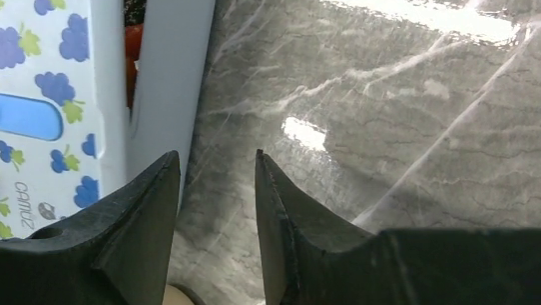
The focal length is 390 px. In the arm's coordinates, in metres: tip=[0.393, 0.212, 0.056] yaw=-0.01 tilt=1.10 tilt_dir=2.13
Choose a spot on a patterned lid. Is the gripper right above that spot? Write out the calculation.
Patterned lid: at (13, 45)
Where the gripper would land: (287, 151)
Offset right in the picture ≈ -0.072 m
Offset up in the picture ≈ 0.047 m
Picture right, in the arm's axes = (cos(yaw), sin(yaw)) = (cos(-0.01), sin(-0.01)) = (1.000, -0.010)
Picture up, in the arm's axes = (-sin(yaw), cos(yaw)) = (0.010, 1.000)
Move = offset right × picture right + offset up × picture up = -0.072 × (1.000, -0.010) + 0.047 × (0.010, 1.000) = (-0.072, 0.048) m
Goal = tip + move = (0.393, 0.212) + (-0.072, 0.048) = (0.321, 0.260) m
Distance to move = √((-0.072)² + 0.048²) = 0.087 m
Lined up (within 0.02 m)? 0.087 ≥ 0.02, so no
